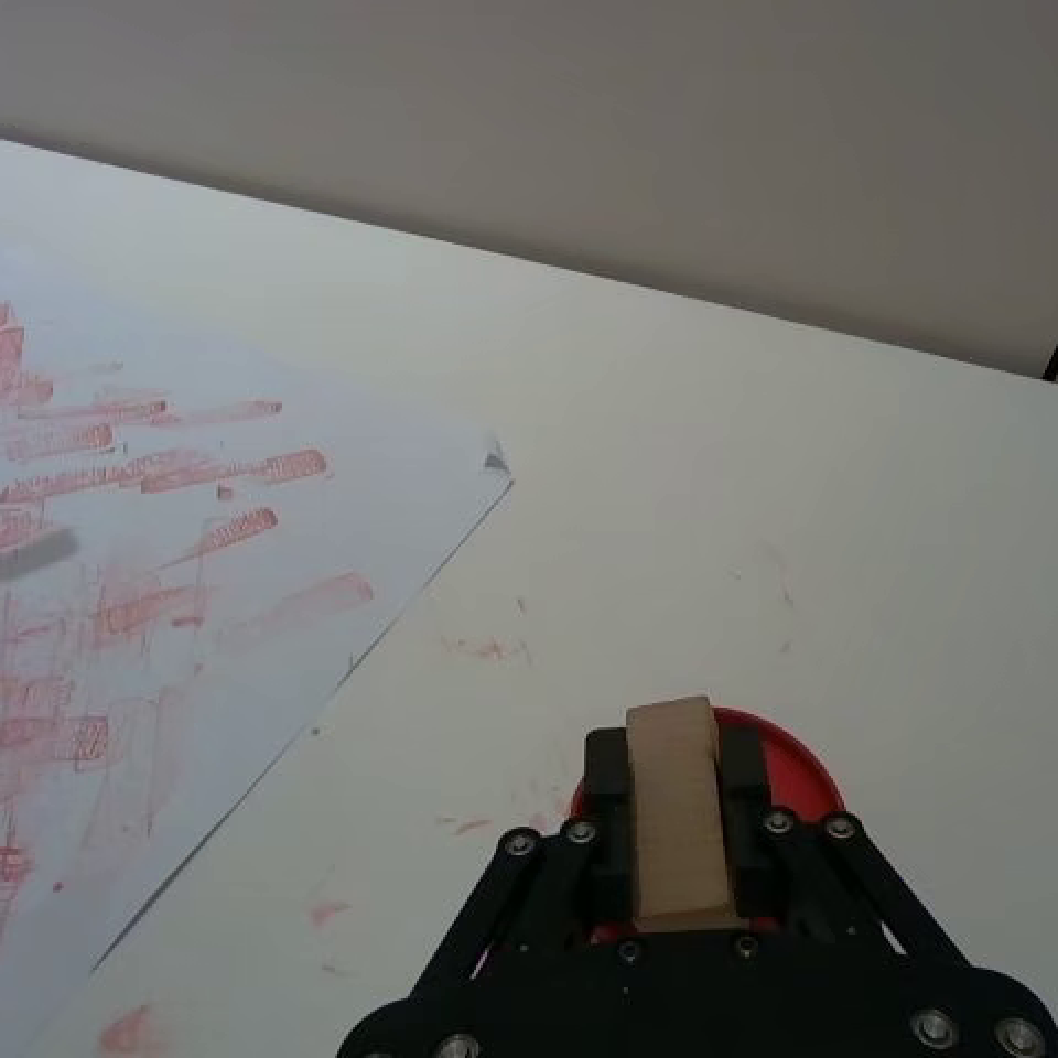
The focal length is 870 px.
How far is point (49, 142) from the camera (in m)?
0.455
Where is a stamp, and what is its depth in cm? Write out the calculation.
Position in the image: (673, 823)
Edge pixels: (633, 817), (719, 812)
Size in the image = sqrt((719 - 633)^2 + (817 - 812)^2) = 86 px
True size: about 1.5 cm
Distance = focal length * true size / size in the image = 870 * 1.5 / 86 = 15.2 cm
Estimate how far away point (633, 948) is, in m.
0.111
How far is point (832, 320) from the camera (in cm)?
35.1
